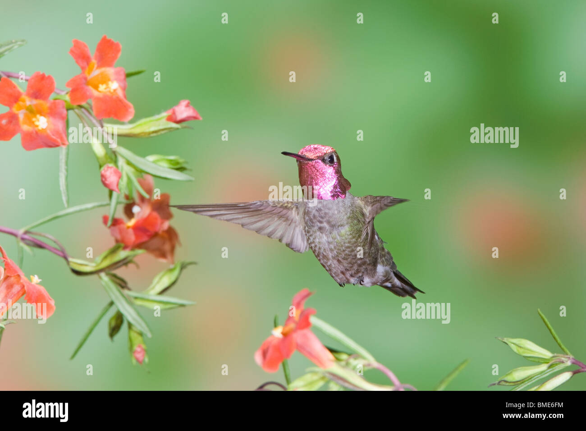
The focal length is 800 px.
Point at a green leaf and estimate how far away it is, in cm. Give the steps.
Location: (65, 213)
Opposite edges: (20, 229), (108, 201)
Span in pixels = √((108 - 20)² + (229 - 201)²) = 92 px
True span ≈ 3.3 cm
Depth = focal length × true span / span in pixels = 800 × 3.3 / 92 = 28.7 cm
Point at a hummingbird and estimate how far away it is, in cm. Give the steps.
Location: (324, 222)
Opposite edges: (173, 206), (423, 292)
Span in pixels = √((423 - 173)² + (292 - 206)²) = 264 px
True span ≈ 9.2 cm
Depth = focal length × true span / span in pixels = 800 × 9.2 / 264 = 27.9 cm
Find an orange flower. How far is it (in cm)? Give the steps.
Location: (100, 80)
Opposite edges: (80, 40), (116, 119)
Span in pixels = √((116 - 80)² + (119 - 40)²) = 87 px
True span ≈ 3.1 cm
Depth = focal length × true span / span in pixels = 800 × 3.1 / 87 = 28.5 cm
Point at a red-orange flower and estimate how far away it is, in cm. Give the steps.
Location: (147, 224)
Opposite edges: (138, 179), (157, 258)
Span in pixels = √((157 - 138)² + (258 - 179)²) = 81 px
True span ≈ 3.0 cm
Depth = focal length × true span / span in pixels = 800 × 3.0 / 81 = 29.6 cm
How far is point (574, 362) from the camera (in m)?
0.288
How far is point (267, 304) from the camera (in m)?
0.297
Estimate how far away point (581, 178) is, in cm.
30.0
